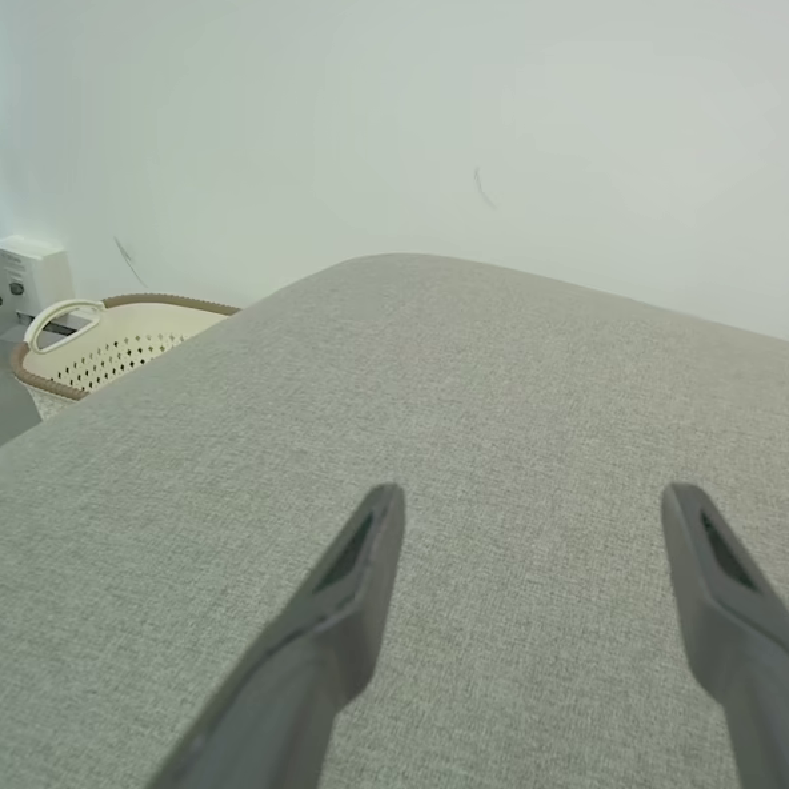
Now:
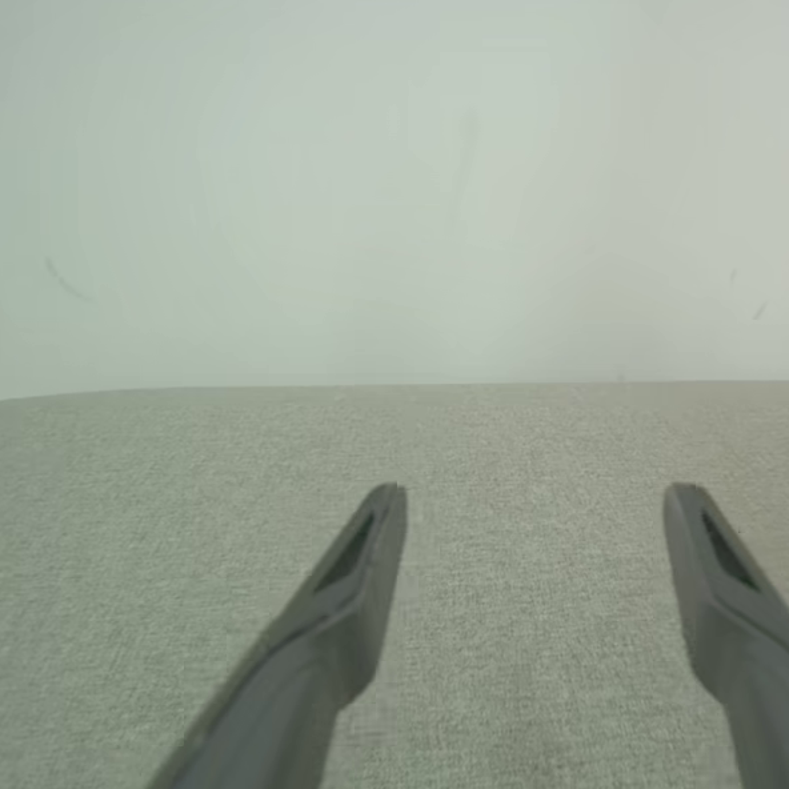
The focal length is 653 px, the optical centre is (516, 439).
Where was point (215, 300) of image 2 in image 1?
[580, 219]
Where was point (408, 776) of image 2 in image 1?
[753, 514]
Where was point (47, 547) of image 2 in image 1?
[511, 339]
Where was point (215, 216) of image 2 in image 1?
[605, 153]
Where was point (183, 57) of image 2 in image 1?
[627, 25]
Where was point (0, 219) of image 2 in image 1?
[452, 121]
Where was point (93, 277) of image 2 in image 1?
[500, 180]
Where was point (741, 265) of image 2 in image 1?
out of view
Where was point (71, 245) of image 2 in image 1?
[493, 153]
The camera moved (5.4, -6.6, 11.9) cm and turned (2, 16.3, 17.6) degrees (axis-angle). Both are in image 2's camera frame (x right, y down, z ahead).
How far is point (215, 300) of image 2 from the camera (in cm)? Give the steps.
Match in image 1: (580, 219)
Lens distortion: small
Without the rotation = (580, 219) rotated by (-2, -16.3, -17.6) degrees = (328, 258)
Shift in x = 328 - 215 = 113 px
Pixels from centre = 328 - 516 = -188 px
Depth = (focal length * move right - pixels from centre * move ahead) / shift = (653 * 5.4 - (-188) * 11.9) / 113 = (3526.2 - (-2237.2)) / 113 = 5763.4 / 113 = 51.0 cm
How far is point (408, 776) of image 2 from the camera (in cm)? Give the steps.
Match in image 1: (753, 514)
Lens distortion: small
Without the rotation = (753, 514) rotated by (-2, -16.3, -17.6) degrees = (575, 488)
Shift in y = 488 - 776 = -288 px
Pixels from centre = 488 - 439 = 49 px
Depth = (focal length * move down - pixels from centre * move ahead) / shift = (653 * (-6.6) - 49 * 11.9) / (-288) = (-4309.8 - 583.1) / (-288) = -4892.9 / (-288) = 17.0 cm
